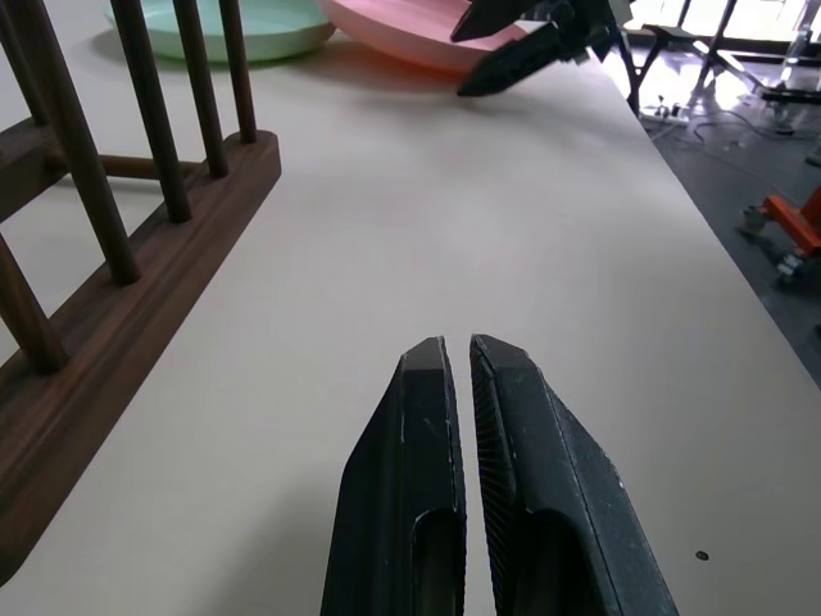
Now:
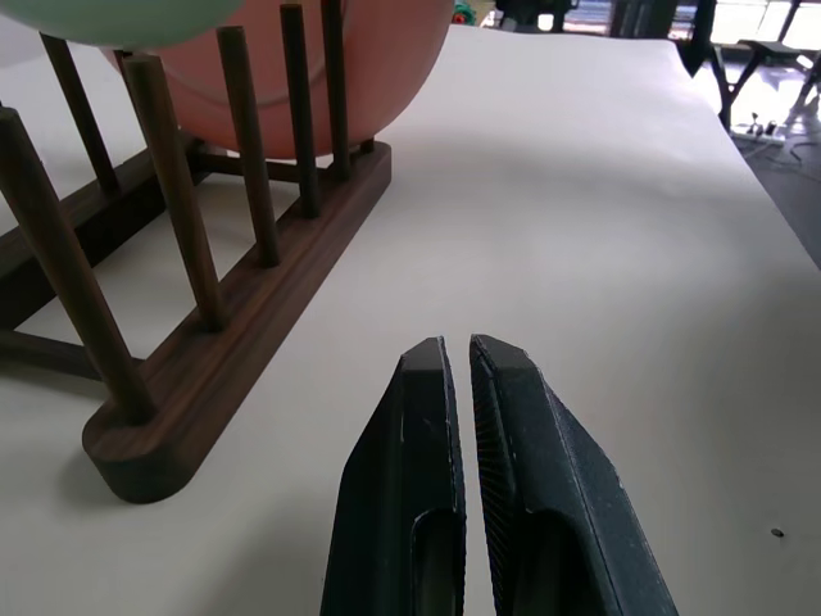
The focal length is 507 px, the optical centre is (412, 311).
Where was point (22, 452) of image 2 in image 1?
out of view
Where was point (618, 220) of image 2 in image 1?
[529, 207]
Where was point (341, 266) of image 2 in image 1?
[219, 275]
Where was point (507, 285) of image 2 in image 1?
[409, 287]
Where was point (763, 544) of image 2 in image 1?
[688, 572]
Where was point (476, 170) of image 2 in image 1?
[378, 158]
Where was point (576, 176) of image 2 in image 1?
[485, 161]
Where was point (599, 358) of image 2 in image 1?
hidden
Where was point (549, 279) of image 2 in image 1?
[455, 277]
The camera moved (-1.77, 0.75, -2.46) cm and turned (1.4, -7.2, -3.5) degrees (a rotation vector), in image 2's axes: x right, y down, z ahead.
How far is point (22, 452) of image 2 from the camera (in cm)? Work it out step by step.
In image 1: out of view, so can't triangulate
Depth ≈ 15.2 cm
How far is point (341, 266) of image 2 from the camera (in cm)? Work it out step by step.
In image 1: (219, 275)
Lens distortion: small
Corrected for the turn = (219, 275) rotated by (-1.4, 7.2, 3.5) degrees = (291, 279)
Disparity in x = 291 - 341 = -50 px
Pixels from centre = 291 - 412 = -121 px
Depth = (focal length * move right - pixels from centre * move ahead) / disparity = (507 * (-1.77) - (-121) * (-2.46)) / (-50) = (-897.39 - 297.66) / (-50) = -1195.05 / (-50) = 23.9 cm
